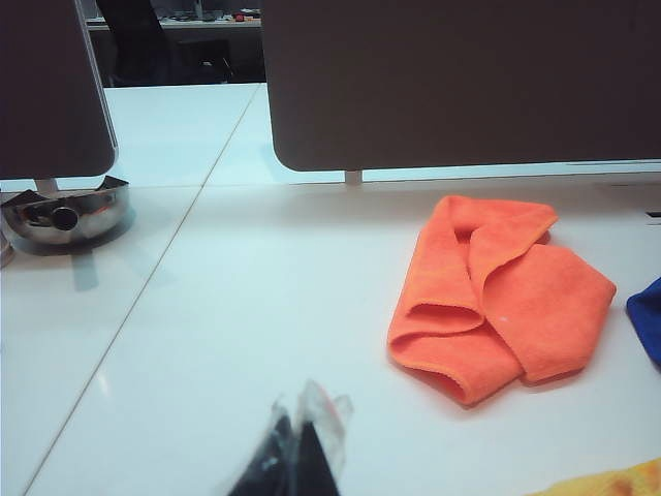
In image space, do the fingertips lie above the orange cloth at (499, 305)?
no
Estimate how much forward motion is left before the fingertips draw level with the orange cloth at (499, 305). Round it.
approximately 23 cm
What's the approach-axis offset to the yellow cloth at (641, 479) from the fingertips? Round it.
approximately 7 cm
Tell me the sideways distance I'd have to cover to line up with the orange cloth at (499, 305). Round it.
right: 13 cm
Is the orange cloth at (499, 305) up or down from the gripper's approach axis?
down
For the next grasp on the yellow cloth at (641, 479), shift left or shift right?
right
